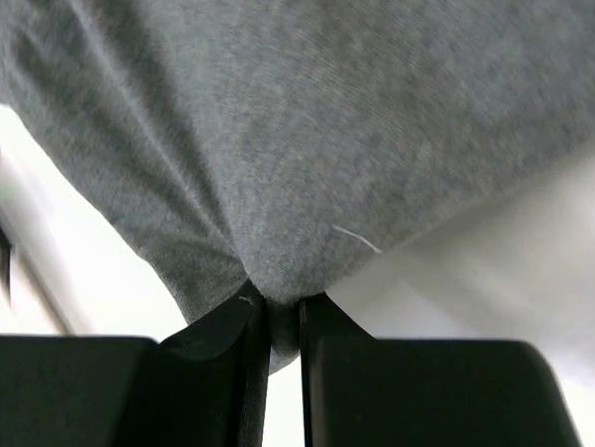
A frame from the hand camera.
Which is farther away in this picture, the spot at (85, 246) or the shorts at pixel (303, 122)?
spot at (85, 246)

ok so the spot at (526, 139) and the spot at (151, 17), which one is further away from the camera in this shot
spot at (151, 17)

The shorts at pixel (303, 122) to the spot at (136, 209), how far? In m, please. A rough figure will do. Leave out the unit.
0.10

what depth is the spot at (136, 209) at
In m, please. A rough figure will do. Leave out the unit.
0.18

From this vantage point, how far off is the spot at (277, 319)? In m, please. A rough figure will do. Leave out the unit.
0.11

